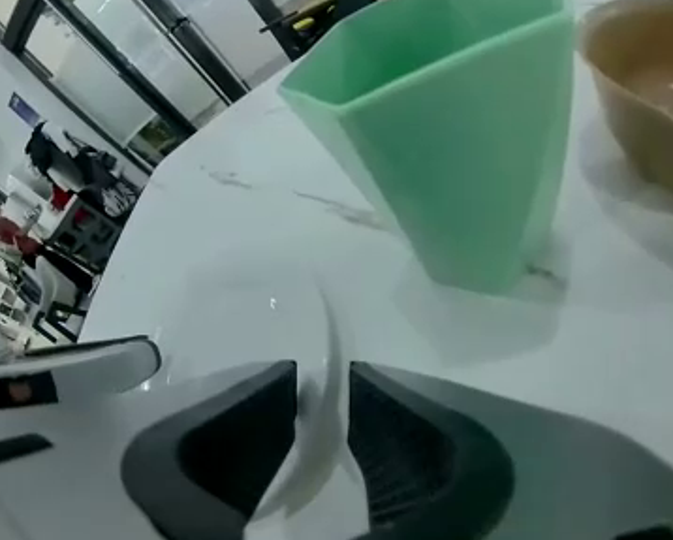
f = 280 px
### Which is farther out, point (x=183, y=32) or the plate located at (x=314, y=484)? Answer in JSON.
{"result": "point (x=183, y=32)"}

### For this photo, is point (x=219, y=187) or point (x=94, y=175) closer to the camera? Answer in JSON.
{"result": "point (x=219, y=187)"}

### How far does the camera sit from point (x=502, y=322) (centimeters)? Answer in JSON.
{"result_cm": 10.0}

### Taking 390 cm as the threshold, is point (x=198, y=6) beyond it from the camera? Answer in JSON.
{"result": false}

